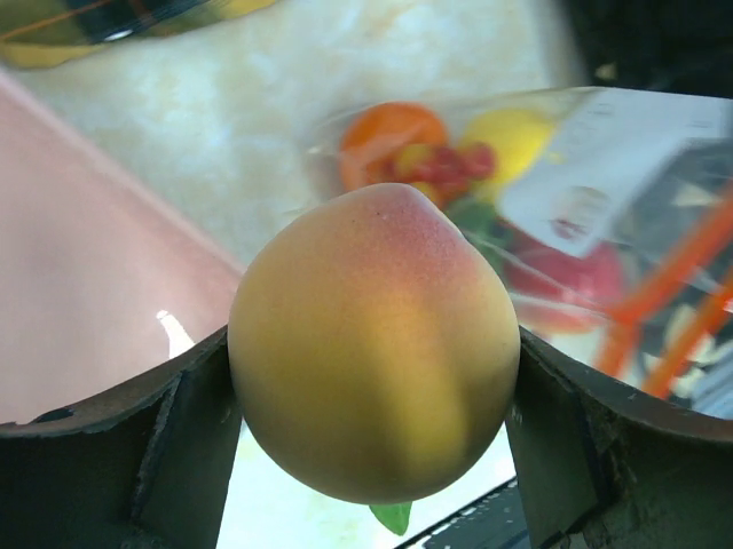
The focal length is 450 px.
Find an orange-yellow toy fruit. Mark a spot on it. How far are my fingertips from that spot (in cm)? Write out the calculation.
Where the fingertips would meet: pixel (375, 332), depth: about 14.9 cm
Orange-yellow toy fruit: pixel (375, 332), depth: about 9.2 cm
Ahead = object depth - fingertip depth = 9.2 - 14.9 = -5.7 cm
Right of the fingertips: about 0.0 cm
Down from the fingertips: about -0.7 cm
Distance = sqrt(ahead^2 + right^2 + down^2) = sqrt((-5.7)^2 + 0.0^2 + (-0.7)^2) = 5.7 cm
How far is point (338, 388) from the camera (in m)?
0.092
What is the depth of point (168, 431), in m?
0.088
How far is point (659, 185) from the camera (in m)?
0.185
